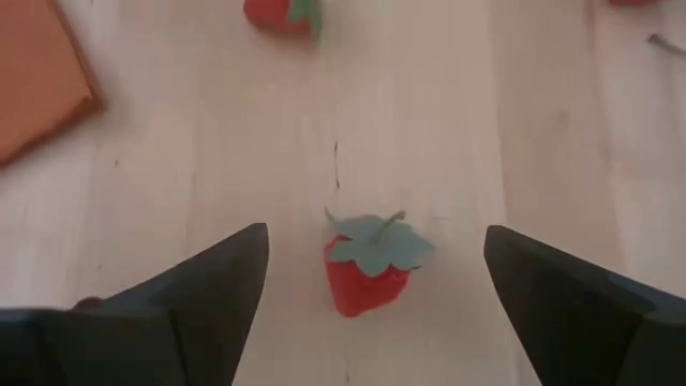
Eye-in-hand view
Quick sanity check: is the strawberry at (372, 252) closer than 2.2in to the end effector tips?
Yes.
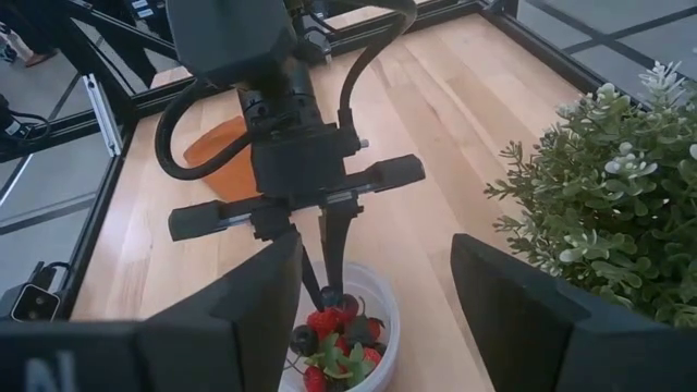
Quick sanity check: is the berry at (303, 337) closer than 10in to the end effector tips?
Yes.
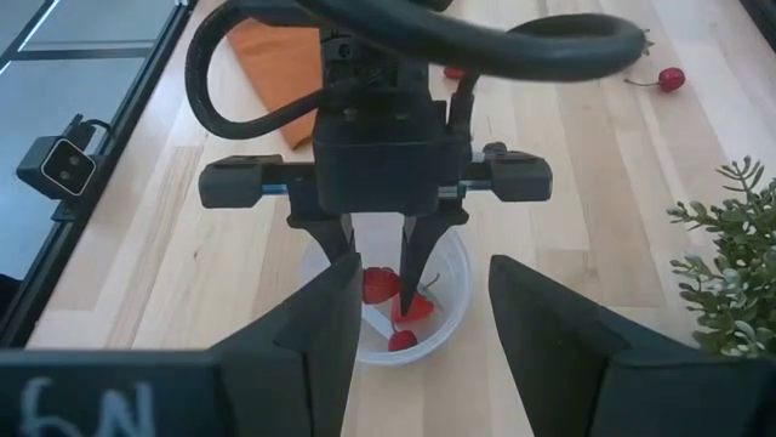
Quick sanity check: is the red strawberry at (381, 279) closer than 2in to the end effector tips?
No.
